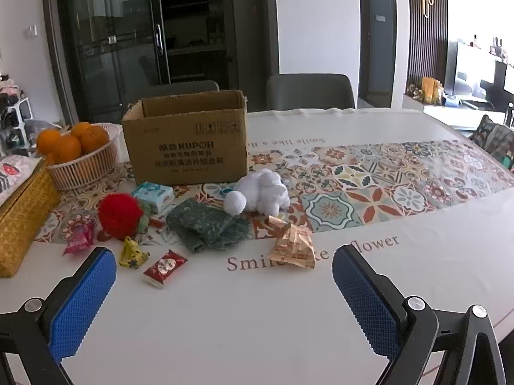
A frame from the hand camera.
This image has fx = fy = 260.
(1) Before the grasp: does the cardboard box near <189, 139> fit within a 13cm grip aperture?
Solution: nope
(2) I'm about to grab the white plush rabbit near <261, 191>. How wide is it, in cm?
Solution: 8.9cm
(3) what is distance of the white plush rabbit near <261, 191> to the camera
[cm]
Solution: 41.6cm
(4) Distance, the white plush rabbit near <261, 191> to the white basket near <82, 171>, in cm?
Solution: 39.6cm
